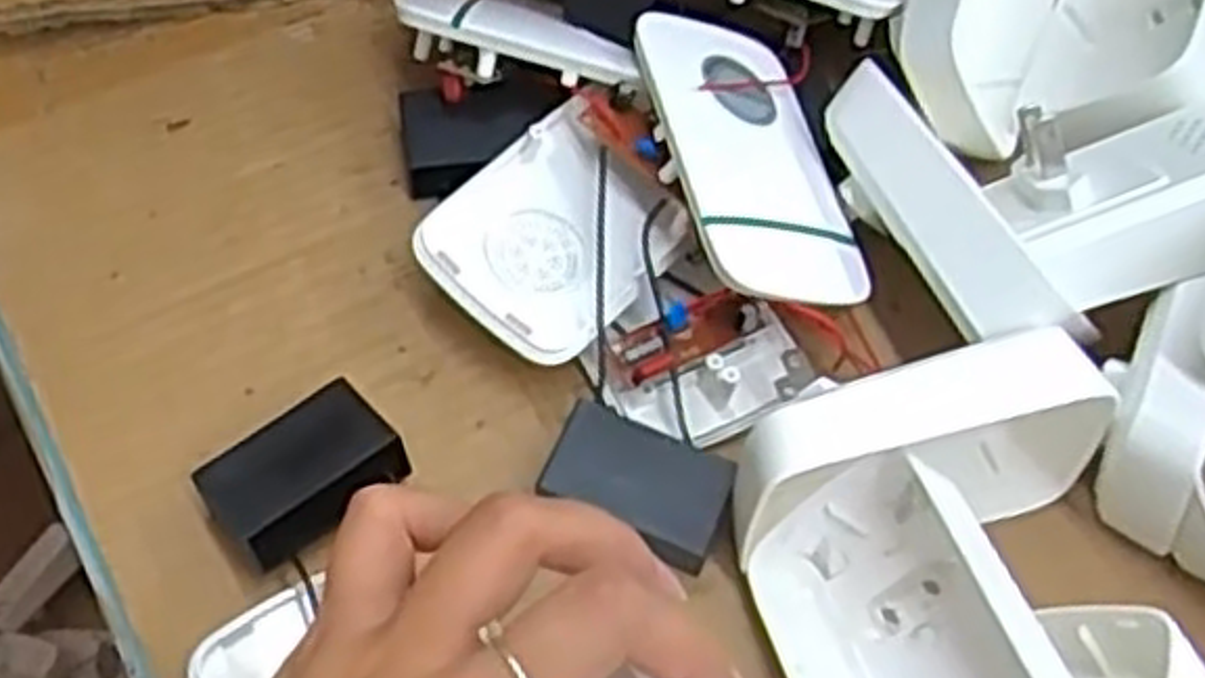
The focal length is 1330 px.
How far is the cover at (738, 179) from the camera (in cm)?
38.0
